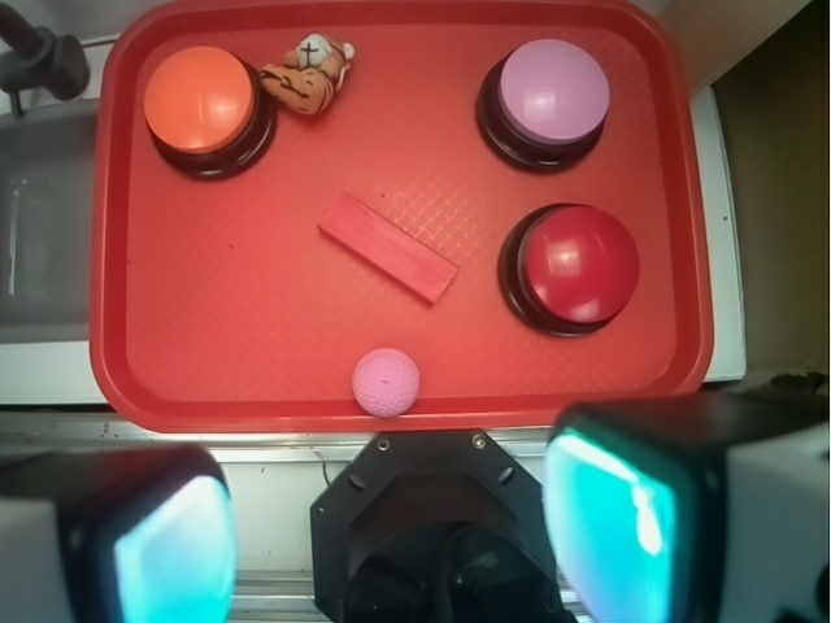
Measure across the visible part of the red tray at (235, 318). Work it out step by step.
Real size ~ 40.8 cm
Edges: (95, 216), (701, 216)
Apparent size = 701 - 95 = 606 px
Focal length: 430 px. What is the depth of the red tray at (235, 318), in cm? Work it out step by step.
Distance from the camera = focal length * real size / apparent size = 430 * 40.8 / 606 = 29.0 cm
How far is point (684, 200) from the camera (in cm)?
28.3
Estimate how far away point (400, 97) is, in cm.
29.4
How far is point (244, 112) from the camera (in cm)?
25.9
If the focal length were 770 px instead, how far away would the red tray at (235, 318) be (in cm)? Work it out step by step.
Distance from the camera = focal length * real size / apparent size = 770 * 40.8 / 606 = 51.8 cm
